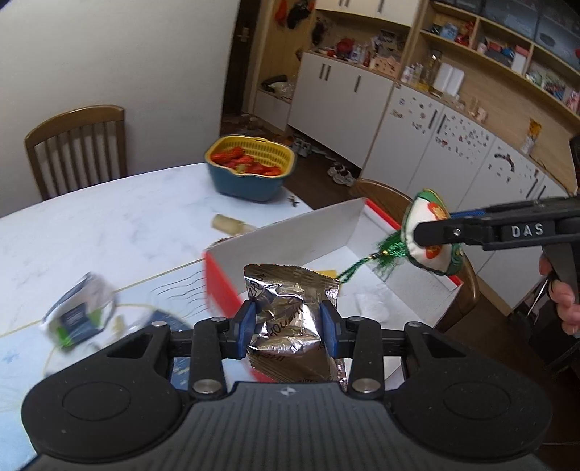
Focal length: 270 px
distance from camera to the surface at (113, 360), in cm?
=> 6.2cm
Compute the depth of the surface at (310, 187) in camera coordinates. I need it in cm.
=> 214.6cm
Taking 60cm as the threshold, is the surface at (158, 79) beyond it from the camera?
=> Yes
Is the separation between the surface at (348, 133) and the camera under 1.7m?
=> No
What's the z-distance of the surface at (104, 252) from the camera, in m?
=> 0.372m
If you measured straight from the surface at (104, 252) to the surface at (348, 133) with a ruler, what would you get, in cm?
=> 214.5cm
